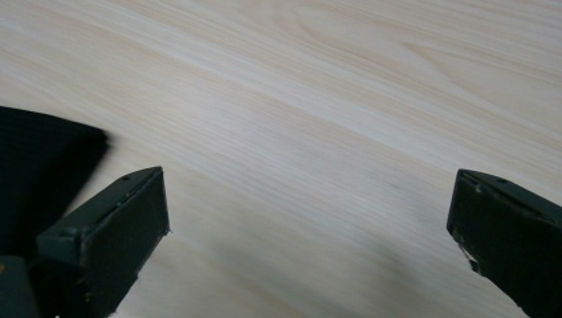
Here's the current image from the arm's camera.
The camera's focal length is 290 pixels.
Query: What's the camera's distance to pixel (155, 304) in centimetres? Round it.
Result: 11 centimeters
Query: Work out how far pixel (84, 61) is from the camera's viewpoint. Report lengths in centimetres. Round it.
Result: 17 centimeters
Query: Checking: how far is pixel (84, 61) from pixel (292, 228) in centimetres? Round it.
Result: 16 centimeters
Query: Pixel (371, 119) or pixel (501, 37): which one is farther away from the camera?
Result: pixel (501, 37)
